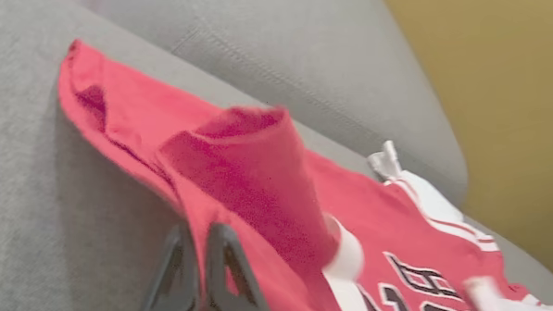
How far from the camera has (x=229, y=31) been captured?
1.648 ft

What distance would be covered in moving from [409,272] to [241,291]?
0.261 metres

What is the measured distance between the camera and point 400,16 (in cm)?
113.6

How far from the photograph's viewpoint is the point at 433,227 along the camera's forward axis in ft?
1.308

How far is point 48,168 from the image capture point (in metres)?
0.181

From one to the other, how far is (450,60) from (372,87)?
15.40 inches

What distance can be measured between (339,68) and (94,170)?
450 millimetres

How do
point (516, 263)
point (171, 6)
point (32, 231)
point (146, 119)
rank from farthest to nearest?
point (516, 263), point (171, 6), point (146, 119), point (32, 231)

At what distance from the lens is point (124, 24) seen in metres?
0.543

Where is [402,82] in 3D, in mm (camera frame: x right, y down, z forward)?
(184, -106, 728)

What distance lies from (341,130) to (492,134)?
361 mm

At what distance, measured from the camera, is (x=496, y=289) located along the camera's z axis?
1.138 feet

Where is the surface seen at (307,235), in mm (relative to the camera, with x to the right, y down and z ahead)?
(13, 33, 188)

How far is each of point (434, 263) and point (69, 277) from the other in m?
0.280

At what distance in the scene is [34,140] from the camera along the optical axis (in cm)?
18.6

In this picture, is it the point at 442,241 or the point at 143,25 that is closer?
the point at 442,241

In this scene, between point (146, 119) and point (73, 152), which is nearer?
point (73, 152)

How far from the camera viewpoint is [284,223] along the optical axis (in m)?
0.178

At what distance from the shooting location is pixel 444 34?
0.999m

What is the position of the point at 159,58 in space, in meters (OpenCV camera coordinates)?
(-0.085, -0.070, 0.328)

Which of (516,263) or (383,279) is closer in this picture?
(383,279)

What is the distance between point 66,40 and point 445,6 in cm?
94.4

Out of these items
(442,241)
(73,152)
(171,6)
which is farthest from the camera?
(171,6)
